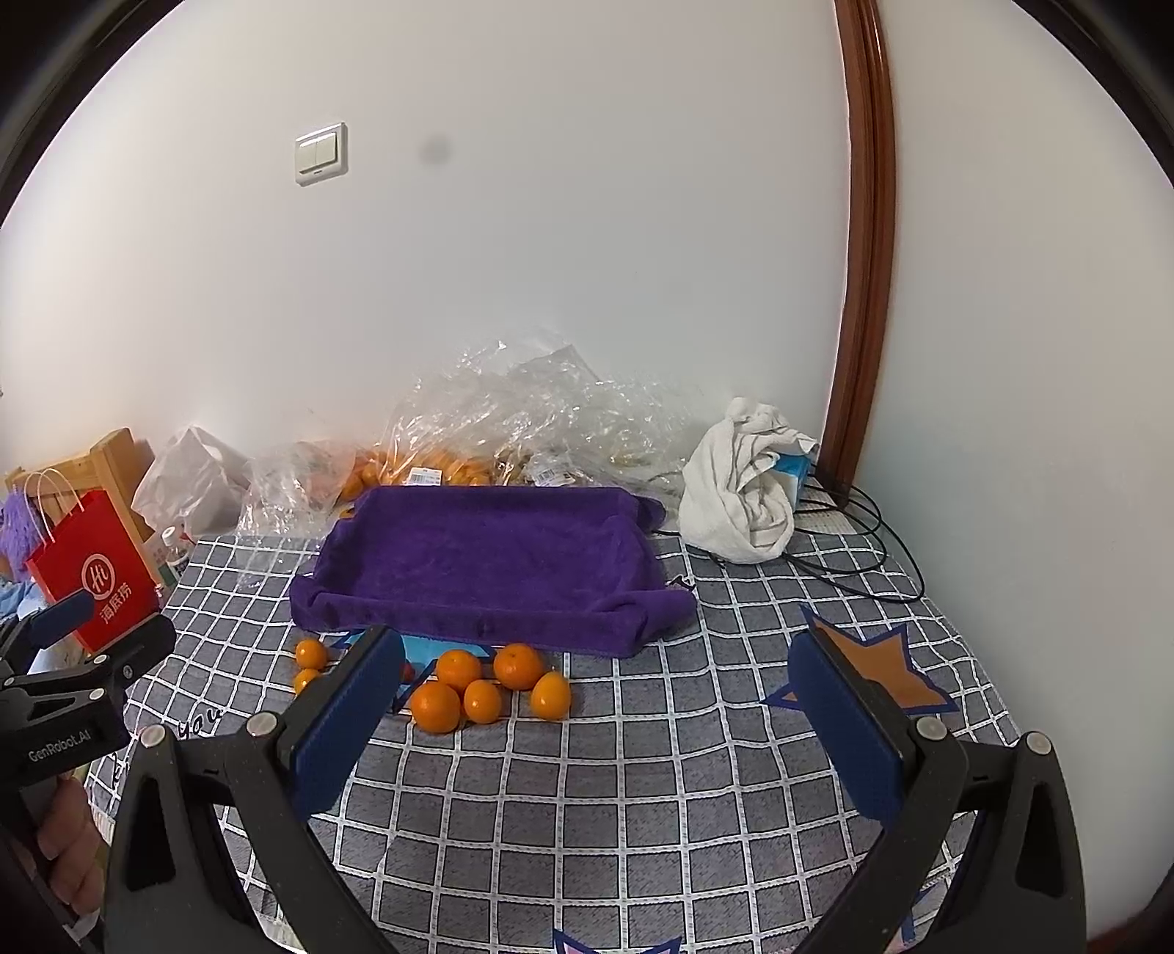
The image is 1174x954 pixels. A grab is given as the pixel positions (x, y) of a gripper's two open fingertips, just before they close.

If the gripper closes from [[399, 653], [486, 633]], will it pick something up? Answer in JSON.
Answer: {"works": false, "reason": "misses"}

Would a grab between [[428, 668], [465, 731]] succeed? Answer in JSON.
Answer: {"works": true}

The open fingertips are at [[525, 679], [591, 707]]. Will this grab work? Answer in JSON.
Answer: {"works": false, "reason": "blocked"}

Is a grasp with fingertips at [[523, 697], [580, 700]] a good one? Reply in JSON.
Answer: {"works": true}

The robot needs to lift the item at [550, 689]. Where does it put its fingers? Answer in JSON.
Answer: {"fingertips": [[519, 704], [583, 693]]}

